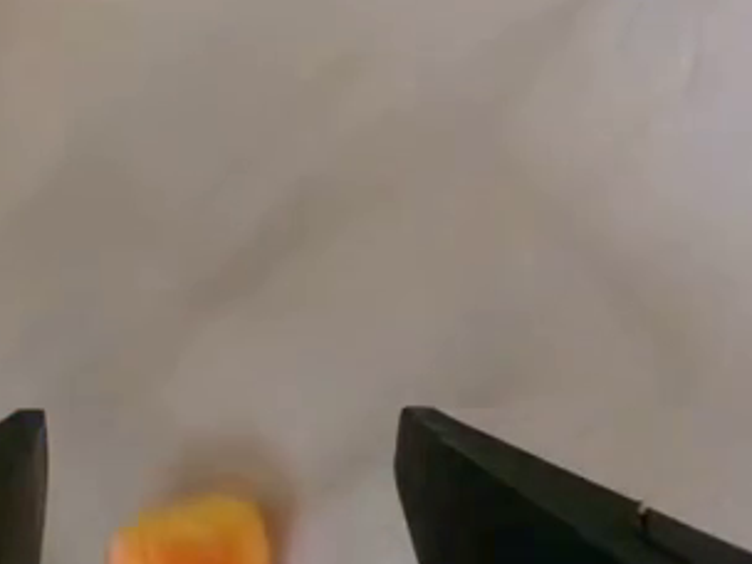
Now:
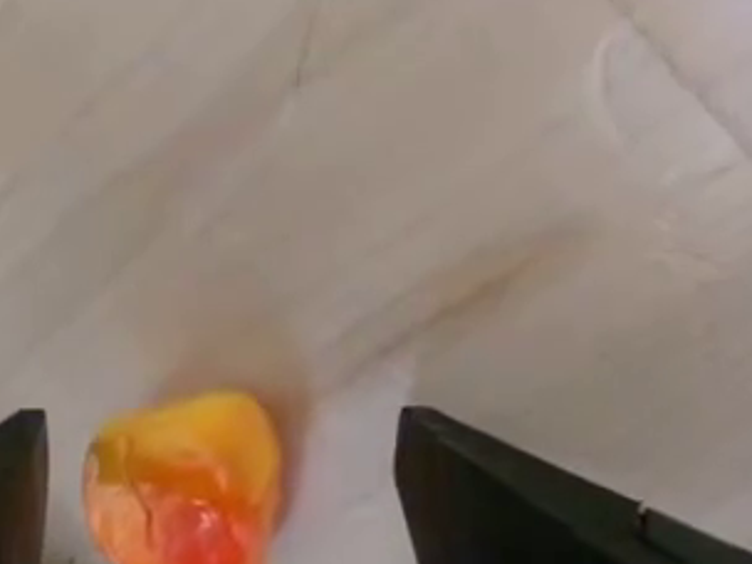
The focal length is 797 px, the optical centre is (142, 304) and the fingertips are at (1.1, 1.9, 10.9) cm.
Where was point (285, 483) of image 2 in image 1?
out of view
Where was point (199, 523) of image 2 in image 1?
out of view
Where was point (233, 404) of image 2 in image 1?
[233, 506]
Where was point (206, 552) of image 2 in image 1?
out of view
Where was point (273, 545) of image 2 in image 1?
out of view
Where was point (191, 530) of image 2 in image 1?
out of view
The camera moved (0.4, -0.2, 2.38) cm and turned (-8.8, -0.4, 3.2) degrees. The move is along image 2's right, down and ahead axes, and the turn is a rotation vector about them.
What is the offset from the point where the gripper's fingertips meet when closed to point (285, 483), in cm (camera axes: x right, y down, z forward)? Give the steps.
In image 1: out of view, so can't triangulate
Depth ≈ 12.7 cm
Right of the camera = (x − centre x) × depth / focal length = (285 − 142) × 12.7 / 797 = 2.3 cm
Down from the camera = (y − centre y) × depth / focal length = (483 − 304) × 12.7 / 797 = 2.9 cm
Offset = (right, down, depth) − fingertips = (2.3, 2.9, 12.7) − (1.1, 1.9, 10.9) = (1.2, 1.0, 1.8) cm
Would closing now pinch that exact spot? maybe
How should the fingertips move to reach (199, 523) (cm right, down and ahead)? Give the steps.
In image 1: out of view, so can't triangulate
Depth ≈ 10.9 cm
Right of the camera = (x − centre x) × depth / focal length = (199 − 142) × 10.9 / 797 = 0.8 cm
Down from the camera = (y − centre y) × depth / focal length = (523 − 304) × 10.9 / 797 = 3.0 cm
Offset = (right, down, depth) − fingertips = (0.8, 3.0, 10.9) − (1.1, 1.9, 10.9) = (-0.3, 1.1, 0.0) cm
Would closing now pinch that exact spot? maybe
